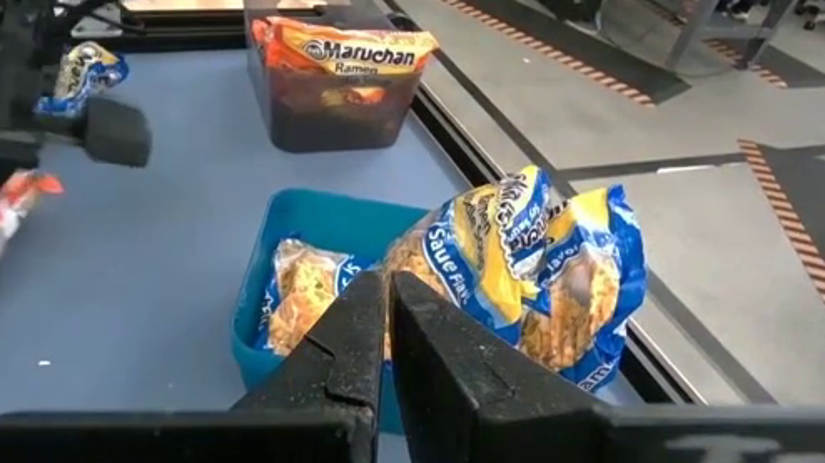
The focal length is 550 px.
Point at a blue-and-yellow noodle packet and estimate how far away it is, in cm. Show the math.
Position in the image: (593, 274)
Endpoints: (541, 273), (641, 297)
Span in the image = √((641 − 541)² + (297 − 273)²) = 103 px
True span ≈ 5.1 cm
Distance from the camera = focal length × true span ÷ span in the image = 550 × 5.1 ÷ 103 = 27.2 cm
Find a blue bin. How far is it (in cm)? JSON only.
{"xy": [353, 226], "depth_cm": 35.1}
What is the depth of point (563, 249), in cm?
28.1
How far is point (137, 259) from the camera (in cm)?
37.0
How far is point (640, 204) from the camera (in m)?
1.876
